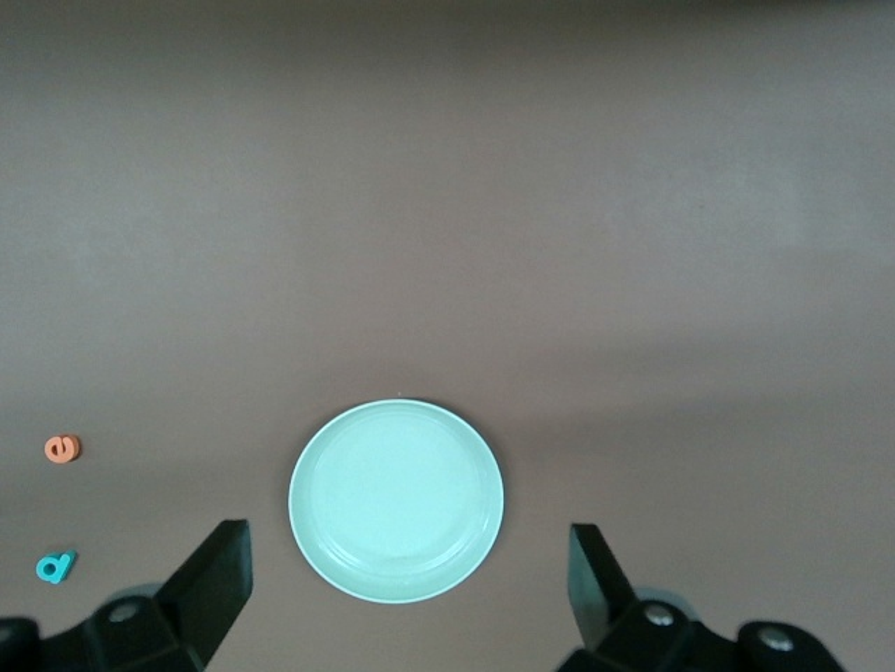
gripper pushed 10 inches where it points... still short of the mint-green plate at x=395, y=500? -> Yes
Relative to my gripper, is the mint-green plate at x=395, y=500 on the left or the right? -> Left
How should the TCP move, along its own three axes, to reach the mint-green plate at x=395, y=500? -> 1.6 inches to the left, 5.4 inches down and 13.6 inches forward
